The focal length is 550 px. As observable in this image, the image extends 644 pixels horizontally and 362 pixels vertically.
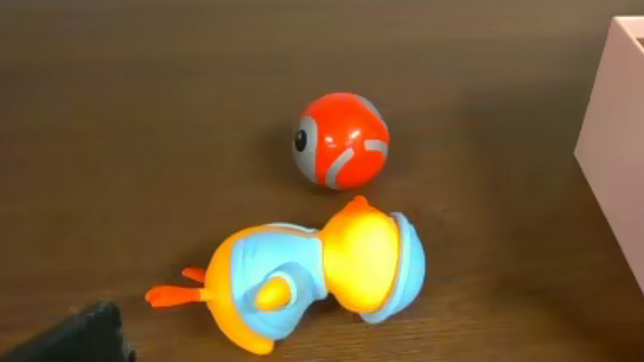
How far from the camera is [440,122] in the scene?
39.2 centimetres

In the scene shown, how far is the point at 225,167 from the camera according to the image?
14.72 inches

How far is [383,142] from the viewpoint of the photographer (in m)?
0.321

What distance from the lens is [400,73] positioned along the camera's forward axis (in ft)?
1.460

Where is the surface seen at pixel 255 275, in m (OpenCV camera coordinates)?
(-0.027, 0.040, 0.244)

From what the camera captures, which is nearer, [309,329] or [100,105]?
[309,329]

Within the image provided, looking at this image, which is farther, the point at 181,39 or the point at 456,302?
the point at 181,39

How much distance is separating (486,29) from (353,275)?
332mm

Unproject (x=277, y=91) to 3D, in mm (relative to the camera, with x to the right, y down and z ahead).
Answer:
(-34, -71, 437)

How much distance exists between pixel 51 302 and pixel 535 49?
1.314ft

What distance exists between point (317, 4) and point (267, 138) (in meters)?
0.220

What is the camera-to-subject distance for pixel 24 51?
515 mm

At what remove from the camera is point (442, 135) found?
0.380 metres

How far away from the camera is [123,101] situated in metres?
0.442

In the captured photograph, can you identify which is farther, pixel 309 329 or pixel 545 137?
pixel 545 137

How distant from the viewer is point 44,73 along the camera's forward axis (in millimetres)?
484

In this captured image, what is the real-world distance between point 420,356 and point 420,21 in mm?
346

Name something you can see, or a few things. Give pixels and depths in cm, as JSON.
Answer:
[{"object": "red ball", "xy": [344, 138], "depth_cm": 31.0}, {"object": "orange-and-blue duck toy", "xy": [311, 276], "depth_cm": 24.9}]
